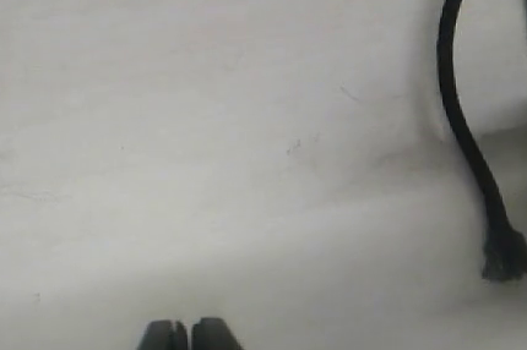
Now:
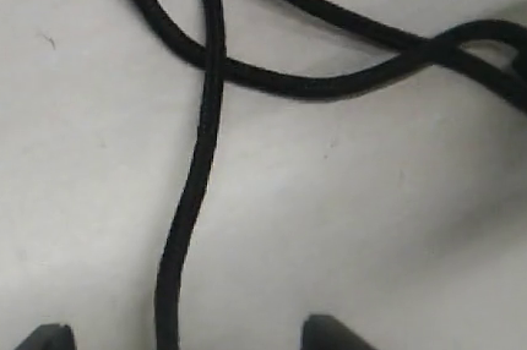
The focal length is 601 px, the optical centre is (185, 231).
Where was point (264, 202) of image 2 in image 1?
out of view
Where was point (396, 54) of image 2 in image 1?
out of view
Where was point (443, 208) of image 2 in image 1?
out of view
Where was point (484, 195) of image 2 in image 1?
out of view
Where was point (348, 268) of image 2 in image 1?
out of view
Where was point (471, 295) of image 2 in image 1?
out of view
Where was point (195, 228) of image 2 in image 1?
out of view
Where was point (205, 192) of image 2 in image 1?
out of view
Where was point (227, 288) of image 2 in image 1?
out of view
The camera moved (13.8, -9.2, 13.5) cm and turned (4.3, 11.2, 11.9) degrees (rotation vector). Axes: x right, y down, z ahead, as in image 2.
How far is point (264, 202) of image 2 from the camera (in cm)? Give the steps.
In image 1: out of view, so can't triangulate
Estimated depth ~ 19.0 cm
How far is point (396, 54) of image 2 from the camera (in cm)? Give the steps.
In image 1: out of view, so can't triangulate
Estimated depth ~ 20.5 cm
